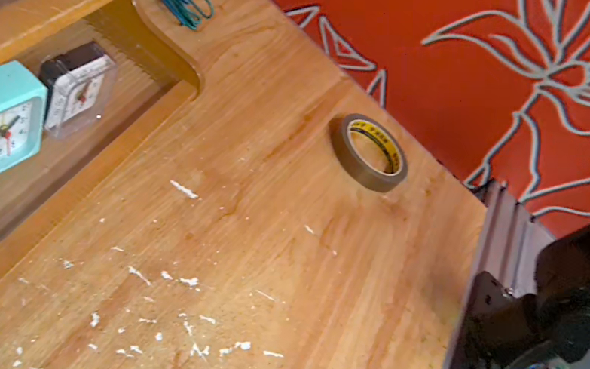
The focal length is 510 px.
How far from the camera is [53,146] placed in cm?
38.7

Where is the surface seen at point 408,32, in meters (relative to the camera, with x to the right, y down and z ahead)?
(0.149, -0.195, 0.809)

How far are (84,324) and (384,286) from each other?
1.054ft

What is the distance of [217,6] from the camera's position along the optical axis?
26.38 inches

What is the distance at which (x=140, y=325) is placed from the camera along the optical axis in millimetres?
352

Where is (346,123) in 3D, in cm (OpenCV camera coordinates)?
(5.5, -6.6, 66.1)

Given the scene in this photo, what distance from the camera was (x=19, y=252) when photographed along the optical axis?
0.993ft

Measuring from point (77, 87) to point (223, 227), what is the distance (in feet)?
0.569

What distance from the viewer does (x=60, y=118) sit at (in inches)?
14.10

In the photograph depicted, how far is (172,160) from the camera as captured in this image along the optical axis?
1.541 ft

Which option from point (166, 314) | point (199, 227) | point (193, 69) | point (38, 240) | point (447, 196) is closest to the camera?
point (38, 240)

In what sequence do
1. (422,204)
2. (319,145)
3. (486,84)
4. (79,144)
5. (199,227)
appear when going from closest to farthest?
(79,144) → (199,227) → (319,145) → (422,204) → (486,84)

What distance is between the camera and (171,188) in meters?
0.449

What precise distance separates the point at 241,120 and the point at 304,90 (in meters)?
0.135

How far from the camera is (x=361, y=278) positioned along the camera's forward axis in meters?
0.533

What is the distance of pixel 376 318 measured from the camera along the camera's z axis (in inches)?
20.19

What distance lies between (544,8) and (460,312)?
15.07 inches

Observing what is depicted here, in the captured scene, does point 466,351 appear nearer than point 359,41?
Yes

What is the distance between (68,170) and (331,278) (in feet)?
0.873

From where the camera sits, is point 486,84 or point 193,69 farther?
point 486,84

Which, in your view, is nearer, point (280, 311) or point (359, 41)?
point (280, 311)

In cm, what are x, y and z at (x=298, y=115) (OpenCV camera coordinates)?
(-0.2, -7.5, 63.7)

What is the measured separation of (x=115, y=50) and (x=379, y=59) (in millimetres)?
450
